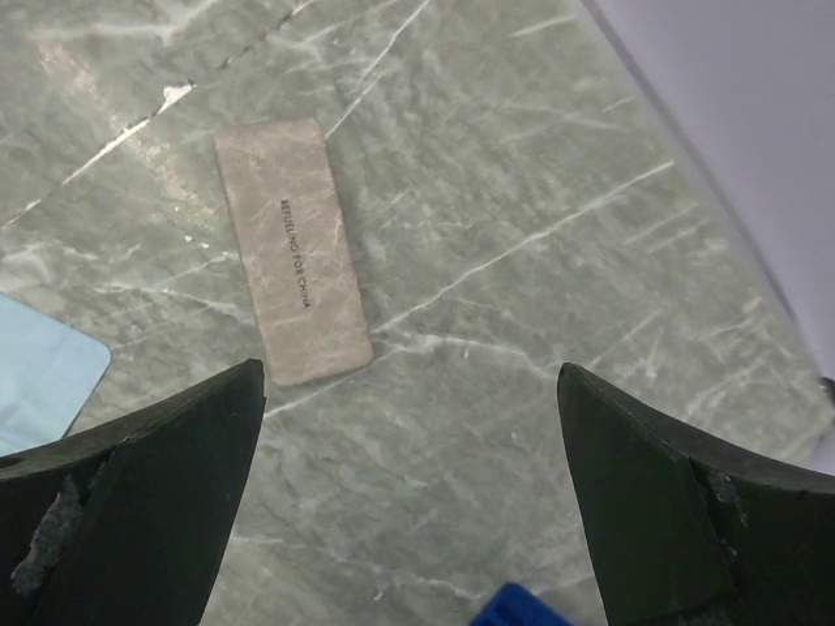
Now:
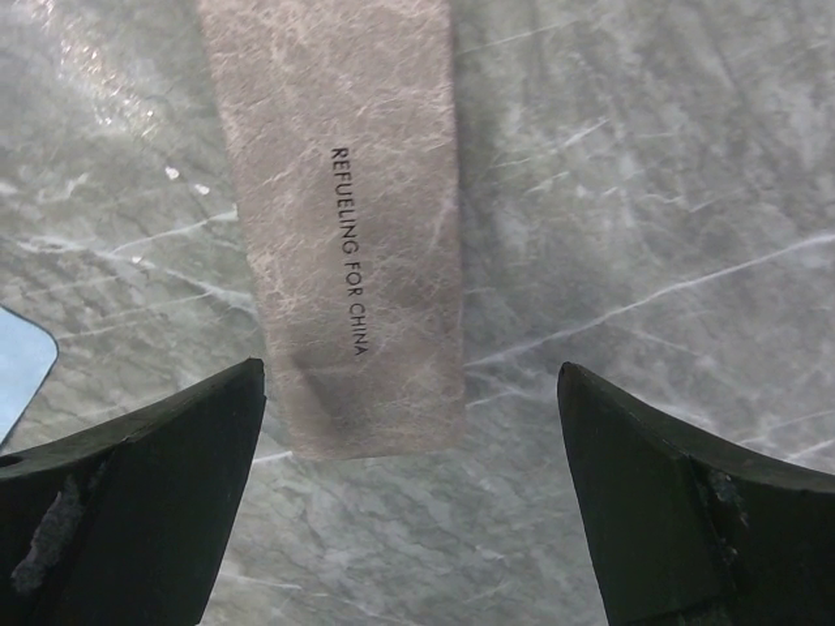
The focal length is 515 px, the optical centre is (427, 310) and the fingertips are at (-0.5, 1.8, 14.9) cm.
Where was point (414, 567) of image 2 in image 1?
[365, 505]
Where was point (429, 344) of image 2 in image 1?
[343, 297]
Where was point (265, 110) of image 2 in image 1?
[248, 186]
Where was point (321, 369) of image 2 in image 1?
[285, 319]
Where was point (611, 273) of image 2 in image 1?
[436, 267]
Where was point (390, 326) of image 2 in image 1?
[320, 289]
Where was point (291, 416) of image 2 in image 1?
[271, 353]
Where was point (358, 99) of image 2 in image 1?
[289, 178]
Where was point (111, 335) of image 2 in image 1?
[147, 342]
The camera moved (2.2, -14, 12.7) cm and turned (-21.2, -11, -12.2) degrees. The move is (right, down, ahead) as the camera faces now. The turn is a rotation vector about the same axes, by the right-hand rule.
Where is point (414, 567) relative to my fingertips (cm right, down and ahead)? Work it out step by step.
Match in image 1: (365, 505)
Lens distortion: small
Without the rotation = (365, 505) rotated by (21.2, 11, 12.2) degrees = (448, 300)
Disparity in y = 300 − 567 = -267 px
Pixels from centre = 300 − 310 = -10 px
Depth = (focal length × move down − pixels from centre × move ahead) / disparity = (515 × (-14) − (-10) × 12.7) / (-267) = (-7210 − (-127)) / (-267) = -7083 / (-267) = 26.5 cm
Right of the camera ≈ -0.7 cm
Down from the camera ≈ 13.4 cm
From the fingertips = (right, down, depth) − fingertips = (-0.7, 13.4, 26.5) − (-0.5, 1.8, 14.9) = (-0.2, 11.6, 11.6) cm
Between the fingers? no
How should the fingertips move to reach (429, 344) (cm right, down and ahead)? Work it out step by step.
Match in image 1: (343, 297)
Lens distortion: small
Without the rotation = (343, 297) rotated by (21.2, 11, 12.2) degrees = (467, 89)
Disparity in y = 89 − 344 = -255 px
Pixels from centre = 89 − 310 = -221 px
Depth = (focal length × move down − pixels from centre × move ahead) / disparity = (515 × (-14) − (-221) × 12.7) / (-255) = (-7210 − (-2806.7)) / (-255) = -4403.3 / (-255) = 17.3 cm
Right of the camera = (x − centre x) × depth / focal length = (429 − 427) × 17.3 / 515 = 0.1 cm
Down from the camera = (y − centre y) × depth / focal length = (344 − 310) × 17.3 / 515 = 1.1 cm
From the fingertips = (right, down, depth) − fingertips = (0.1, 1.1, 17.3) − (-0.5, 1.8, 14.9) = (0.6, -0.7, 2.4) cm
Between the fingers? no
